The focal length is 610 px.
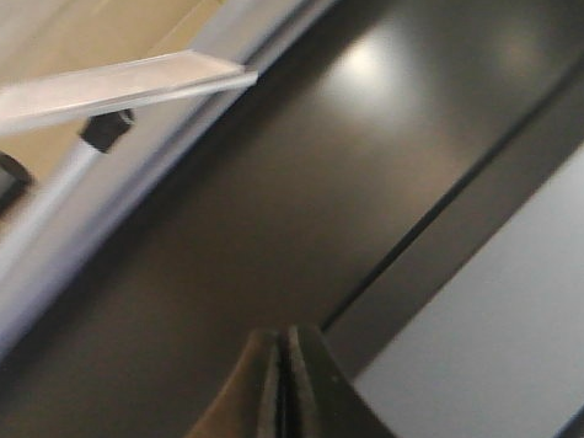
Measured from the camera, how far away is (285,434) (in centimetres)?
10.3

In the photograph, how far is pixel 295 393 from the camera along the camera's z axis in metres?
0.095

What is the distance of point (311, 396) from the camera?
0.090m

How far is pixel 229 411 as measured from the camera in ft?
0.276

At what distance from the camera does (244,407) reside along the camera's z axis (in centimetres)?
8.5

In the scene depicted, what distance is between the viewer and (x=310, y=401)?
0.291 feet

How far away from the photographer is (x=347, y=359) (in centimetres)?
46.6
